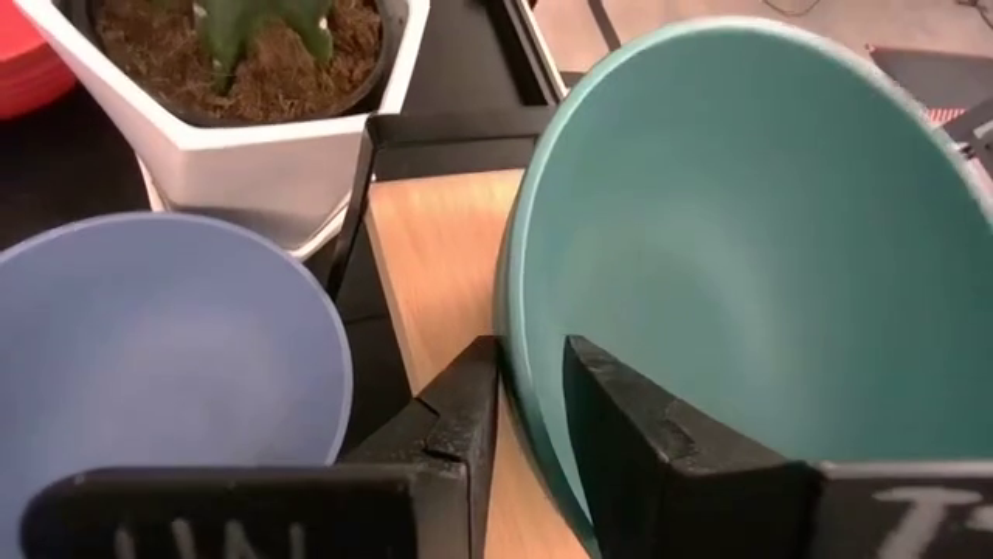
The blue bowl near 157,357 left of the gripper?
yes
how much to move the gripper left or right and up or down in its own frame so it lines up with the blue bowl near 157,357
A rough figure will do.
17 cm to the left, 6 cm down
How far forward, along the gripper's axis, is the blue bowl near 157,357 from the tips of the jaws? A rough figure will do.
approximately 12 cm
